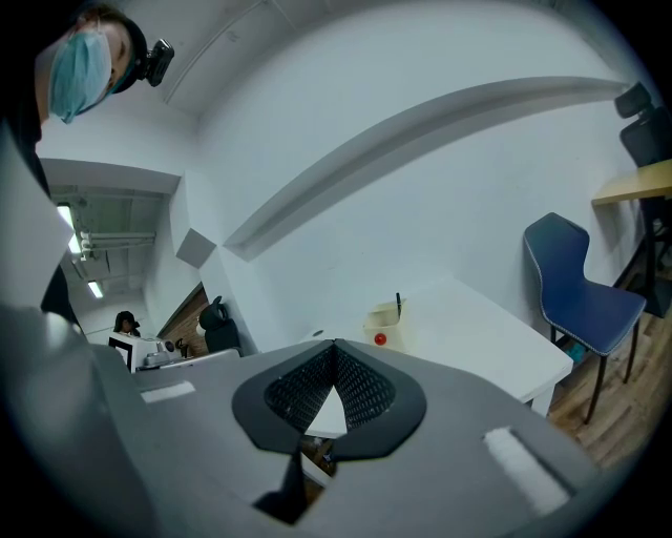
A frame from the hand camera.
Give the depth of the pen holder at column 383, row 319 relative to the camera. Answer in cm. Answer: The depth is 42.4 centimeters.
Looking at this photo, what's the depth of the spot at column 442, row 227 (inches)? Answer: About 24.4 inches from the camera.
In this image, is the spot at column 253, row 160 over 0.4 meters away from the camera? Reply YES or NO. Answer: YES
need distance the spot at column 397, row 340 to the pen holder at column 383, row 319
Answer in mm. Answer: I get 82 millimeters.
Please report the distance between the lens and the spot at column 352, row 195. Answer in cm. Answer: It's 74.6 centimeters away.
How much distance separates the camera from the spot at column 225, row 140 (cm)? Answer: Estimated at 84.4 centimeters.
